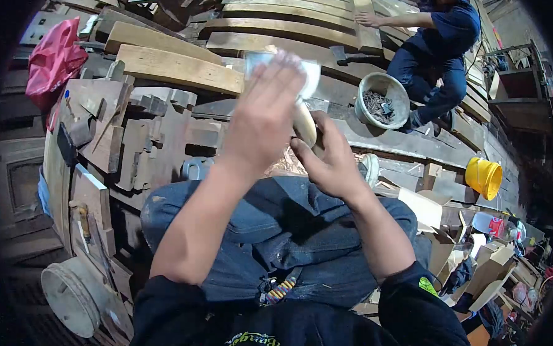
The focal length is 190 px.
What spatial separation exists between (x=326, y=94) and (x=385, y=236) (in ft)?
2.890

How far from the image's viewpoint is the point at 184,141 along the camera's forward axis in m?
0.757

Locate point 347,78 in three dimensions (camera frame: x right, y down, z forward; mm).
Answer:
(366, -494, 862)

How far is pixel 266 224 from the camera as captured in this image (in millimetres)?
383

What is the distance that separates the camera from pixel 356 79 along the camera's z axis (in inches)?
34.10

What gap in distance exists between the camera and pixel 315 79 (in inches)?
8.28

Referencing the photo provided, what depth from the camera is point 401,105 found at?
76.0 cm

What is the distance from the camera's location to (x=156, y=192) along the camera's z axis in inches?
11.70

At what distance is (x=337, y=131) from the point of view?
232 mm

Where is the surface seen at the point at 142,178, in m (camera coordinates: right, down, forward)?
(-0.431, 0.017, 0.506)

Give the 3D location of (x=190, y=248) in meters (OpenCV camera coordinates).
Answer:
(-0.117, 0.100, 0.225)

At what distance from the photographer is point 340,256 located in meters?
0.374

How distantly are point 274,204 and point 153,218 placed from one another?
0.803ft

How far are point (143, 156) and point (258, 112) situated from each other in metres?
0.487

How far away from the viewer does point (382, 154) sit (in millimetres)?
928
